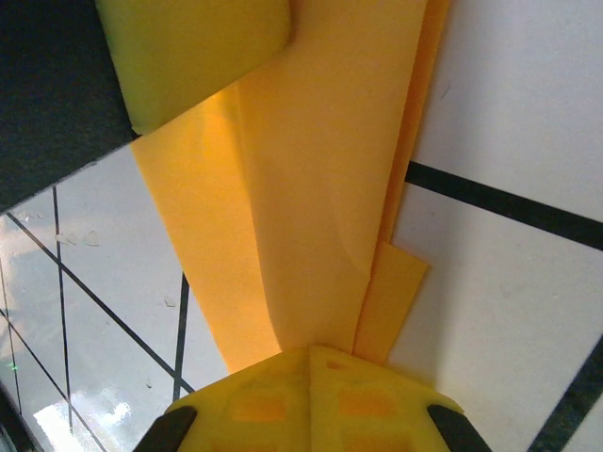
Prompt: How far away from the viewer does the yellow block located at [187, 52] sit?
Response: 5.5 cm

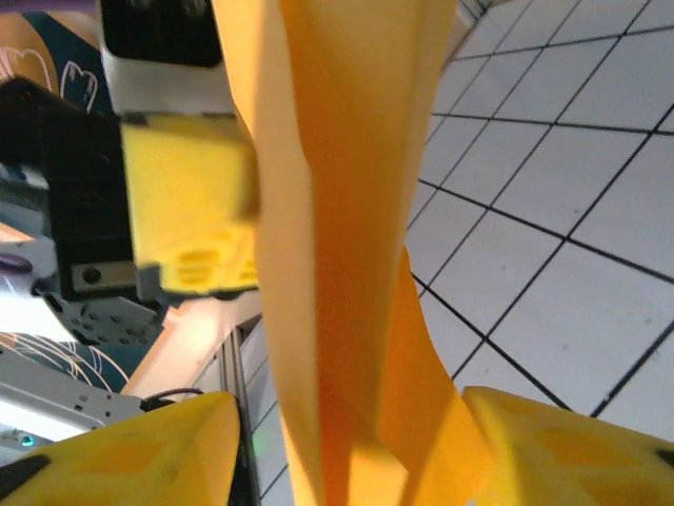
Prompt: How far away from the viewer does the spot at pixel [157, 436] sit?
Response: 7.2 cm

